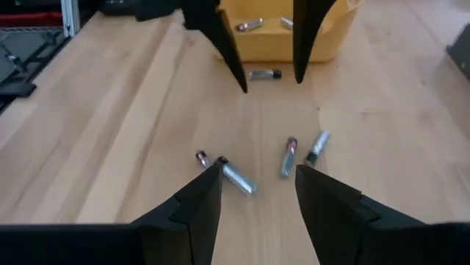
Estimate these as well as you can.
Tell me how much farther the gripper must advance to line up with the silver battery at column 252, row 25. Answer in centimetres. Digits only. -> 32.4
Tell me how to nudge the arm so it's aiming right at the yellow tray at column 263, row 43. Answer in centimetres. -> 2.3 right, 5.7 up
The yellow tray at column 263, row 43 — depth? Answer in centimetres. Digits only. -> 30.2
